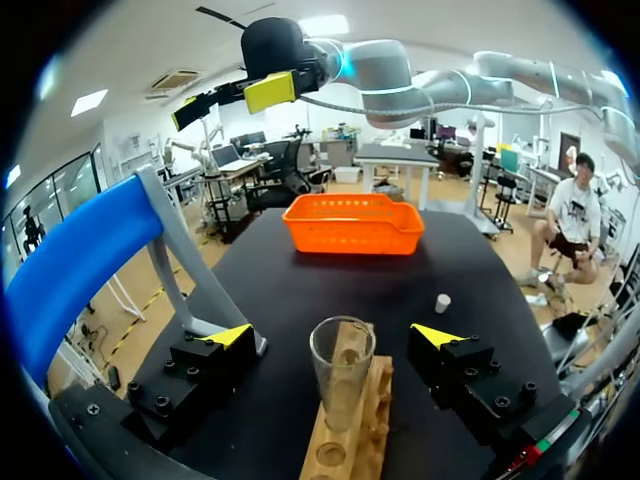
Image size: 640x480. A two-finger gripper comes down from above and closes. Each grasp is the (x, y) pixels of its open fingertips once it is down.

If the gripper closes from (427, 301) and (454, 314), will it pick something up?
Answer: Yes

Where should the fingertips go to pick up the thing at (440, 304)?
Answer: [[429, 302], [452, 312]]

